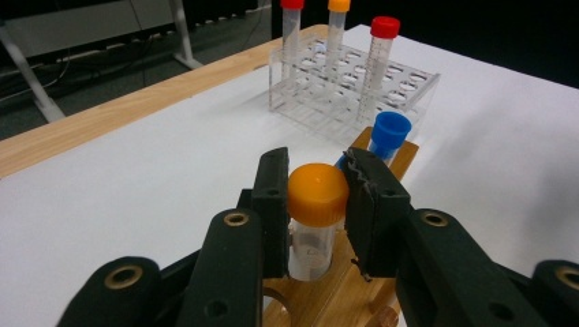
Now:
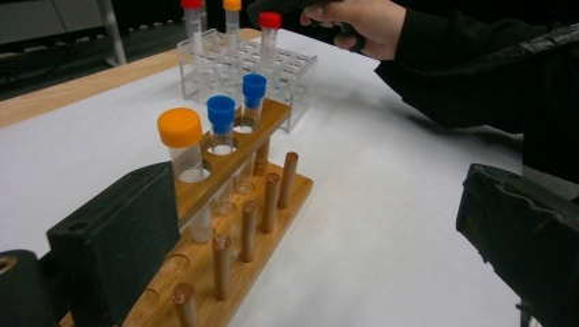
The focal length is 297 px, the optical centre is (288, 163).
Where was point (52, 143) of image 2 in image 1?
[126, 166]
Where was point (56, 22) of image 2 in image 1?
[133, 21]
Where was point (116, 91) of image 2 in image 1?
[190, 103]
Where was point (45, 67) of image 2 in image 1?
[123, 63]
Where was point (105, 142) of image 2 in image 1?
[179, 166]
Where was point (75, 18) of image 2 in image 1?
[149, 16]
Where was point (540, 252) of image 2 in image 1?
on the gripper
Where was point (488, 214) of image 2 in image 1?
on the gripper
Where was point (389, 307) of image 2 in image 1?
out of view
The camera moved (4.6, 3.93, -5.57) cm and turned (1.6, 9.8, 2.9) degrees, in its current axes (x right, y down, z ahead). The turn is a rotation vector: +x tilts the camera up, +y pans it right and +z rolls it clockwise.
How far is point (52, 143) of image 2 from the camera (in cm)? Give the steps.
Same point in image 1: (126, 166)
Lens distortion: small
Without the rotation = (126, 166) rotated by (-1.6, -9.8, -2.9) degrees = (53, 186)
Disparity in y = 186 − 143 = 43 px
Pixels from centre = 186 − 163 = 23 px
Depth = (focal length × move down − pixels from centre × move ahead) ÷ disparity = (297 × 3.93 − 23 × (-5.57)) ÷ 43 = (1167.21 − (-128.11)) ÷ 43 = 1295.32 ÷ 43 = 30.1 cm
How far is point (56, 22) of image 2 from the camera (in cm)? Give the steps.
Same point in image 1: (133, 21)
Lens distortion: small
Without the rotation = (133, 21) rotated by (-1.6, -9.8, -2.9) degrees = (56, 25)
Disparity in y = 25 − 22 = 3 px, too small to triangulate
Estimated depth ≈ 139.3 cm
